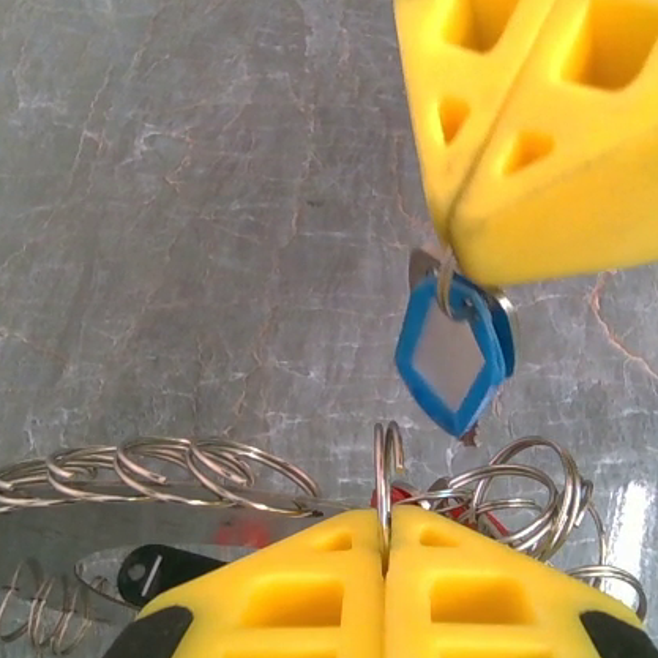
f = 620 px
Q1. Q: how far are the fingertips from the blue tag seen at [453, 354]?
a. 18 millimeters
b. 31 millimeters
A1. b.

